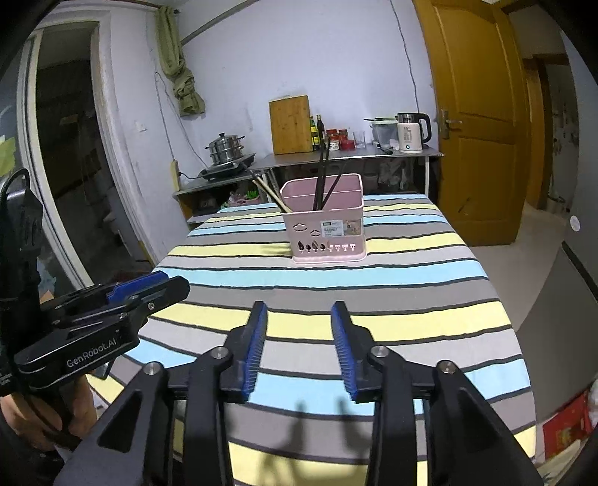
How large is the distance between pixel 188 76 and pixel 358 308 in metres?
2.068

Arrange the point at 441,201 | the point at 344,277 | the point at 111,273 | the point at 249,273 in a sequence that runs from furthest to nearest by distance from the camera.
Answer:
the point at 111,273 → the point at 441,201 → the point at 249,273 → the point at 344,277

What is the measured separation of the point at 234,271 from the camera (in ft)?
1.502

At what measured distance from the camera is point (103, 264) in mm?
2295

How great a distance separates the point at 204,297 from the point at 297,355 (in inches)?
8.83

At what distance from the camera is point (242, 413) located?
0.213m

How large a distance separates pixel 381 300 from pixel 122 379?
446 mm

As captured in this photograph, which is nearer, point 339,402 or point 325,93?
point 339,402

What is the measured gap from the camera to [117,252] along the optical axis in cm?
251.1

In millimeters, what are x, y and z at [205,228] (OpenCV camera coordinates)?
(-293, -71, 691)

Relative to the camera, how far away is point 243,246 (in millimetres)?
541

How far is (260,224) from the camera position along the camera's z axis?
24.87 inches

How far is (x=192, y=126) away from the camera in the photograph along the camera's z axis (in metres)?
1.634

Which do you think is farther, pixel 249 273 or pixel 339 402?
pixel 249 273

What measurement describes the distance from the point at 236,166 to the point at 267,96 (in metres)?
0.665

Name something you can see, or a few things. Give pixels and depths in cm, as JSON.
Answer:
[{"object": "pink utensil holder", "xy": [324, 224], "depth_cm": 39.5}]

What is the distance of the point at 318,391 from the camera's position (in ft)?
0.739

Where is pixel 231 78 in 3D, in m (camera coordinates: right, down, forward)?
(-0.534, -1.381, 1.405)
